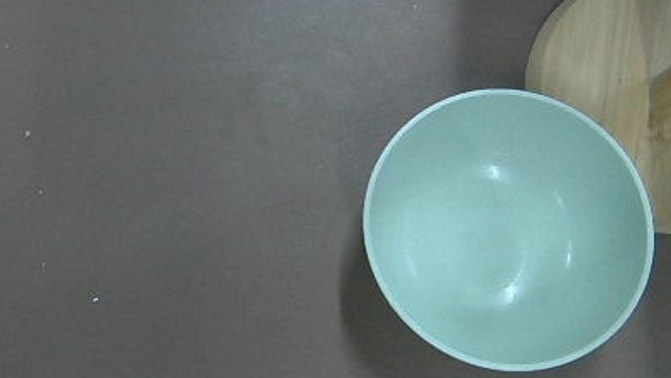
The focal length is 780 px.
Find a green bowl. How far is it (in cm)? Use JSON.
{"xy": [509, 221], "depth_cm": 41.1}
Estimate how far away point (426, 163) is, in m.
0.40
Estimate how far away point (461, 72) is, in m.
0.44
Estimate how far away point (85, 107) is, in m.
0.44
